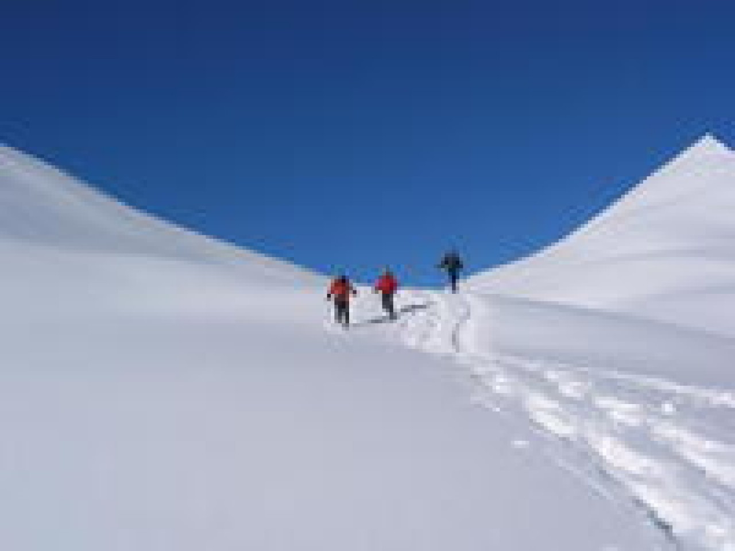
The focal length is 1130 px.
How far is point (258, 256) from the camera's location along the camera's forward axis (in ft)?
172

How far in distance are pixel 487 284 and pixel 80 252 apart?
140ft

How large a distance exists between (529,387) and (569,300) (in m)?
40.6

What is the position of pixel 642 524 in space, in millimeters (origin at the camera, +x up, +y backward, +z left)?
(-1755, -7961, -1937)

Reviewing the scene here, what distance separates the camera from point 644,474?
9398mm

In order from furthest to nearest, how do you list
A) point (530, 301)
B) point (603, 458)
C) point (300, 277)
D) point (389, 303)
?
1. point (300, 277)
2. point (530, 301)
3. point (389, 303)
4. point (603, 458)

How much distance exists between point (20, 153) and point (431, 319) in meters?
41.5

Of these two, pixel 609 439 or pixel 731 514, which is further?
pixel 609 439

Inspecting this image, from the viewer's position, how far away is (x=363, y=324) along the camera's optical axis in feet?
81.5

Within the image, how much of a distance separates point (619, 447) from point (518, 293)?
50.9 metres

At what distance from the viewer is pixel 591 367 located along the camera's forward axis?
54.7 feet

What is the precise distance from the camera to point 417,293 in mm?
34000

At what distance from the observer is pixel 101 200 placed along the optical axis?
5675cm

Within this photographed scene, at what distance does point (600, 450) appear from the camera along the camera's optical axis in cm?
1023

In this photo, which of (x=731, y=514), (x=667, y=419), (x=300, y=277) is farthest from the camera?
(x=300, y=277)

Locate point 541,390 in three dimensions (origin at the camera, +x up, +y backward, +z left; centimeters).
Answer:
(-137, -1353, -208)

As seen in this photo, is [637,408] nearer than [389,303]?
Yes

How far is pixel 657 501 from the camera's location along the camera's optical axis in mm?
8586

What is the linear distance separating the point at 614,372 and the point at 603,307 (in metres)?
33.4

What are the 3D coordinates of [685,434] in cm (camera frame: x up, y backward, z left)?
(-159, -1131, -318)

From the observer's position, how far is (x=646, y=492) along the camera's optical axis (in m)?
8.84

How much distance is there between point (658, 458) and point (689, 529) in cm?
212

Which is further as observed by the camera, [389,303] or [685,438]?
[389,303]
